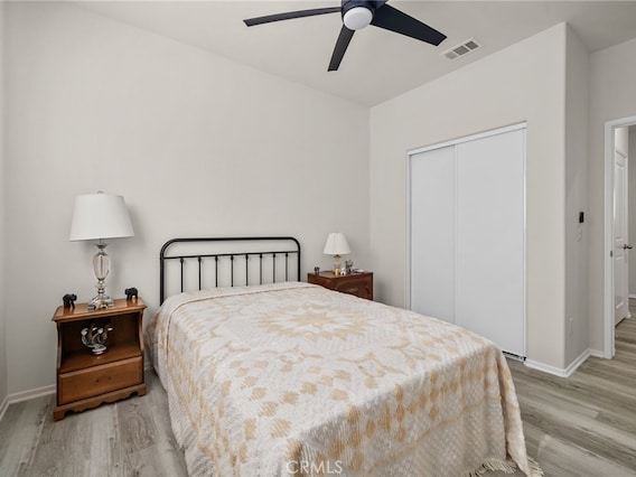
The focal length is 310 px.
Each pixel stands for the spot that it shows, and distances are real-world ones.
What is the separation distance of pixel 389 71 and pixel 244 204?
1966 mm

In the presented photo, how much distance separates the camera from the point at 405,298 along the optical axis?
3761 mm

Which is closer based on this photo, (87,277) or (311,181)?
(87,277)

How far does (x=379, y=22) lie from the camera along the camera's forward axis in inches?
73.9

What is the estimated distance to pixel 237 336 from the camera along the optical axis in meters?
1.54

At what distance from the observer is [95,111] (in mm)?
2253

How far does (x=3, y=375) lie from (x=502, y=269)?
12.7 feet

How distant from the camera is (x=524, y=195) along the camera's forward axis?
2793 millimetres

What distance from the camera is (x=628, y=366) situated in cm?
272

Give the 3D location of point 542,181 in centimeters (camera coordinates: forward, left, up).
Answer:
(265, -183, 46)

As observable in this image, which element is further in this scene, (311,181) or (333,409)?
(311,181)

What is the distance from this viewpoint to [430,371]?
1.27m

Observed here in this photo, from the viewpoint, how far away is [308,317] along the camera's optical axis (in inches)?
73.8

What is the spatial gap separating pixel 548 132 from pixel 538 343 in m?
1.72

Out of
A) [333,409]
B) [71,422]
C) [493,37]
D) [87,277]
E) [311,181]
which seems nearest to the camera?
[333,409]

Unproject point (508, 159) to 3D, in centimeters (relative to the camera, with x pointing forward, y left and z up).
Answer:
(290, -170, 71)

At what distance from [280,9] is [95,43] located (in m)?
1.39

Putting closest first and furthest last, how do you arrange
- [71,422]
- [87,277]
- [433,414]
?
[433,414]
[71,422]
[87,277]

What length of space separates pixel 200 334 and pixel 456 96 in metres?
3.19

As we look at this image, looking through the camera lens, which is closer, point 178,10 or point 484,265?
point 178,10

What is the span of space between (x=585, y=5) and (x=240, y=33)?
2534 mm

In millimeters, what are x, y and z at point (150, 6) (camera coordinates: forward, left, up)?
(2217, 1211, 1676)

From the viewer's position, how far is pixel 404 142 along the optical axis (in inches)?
147
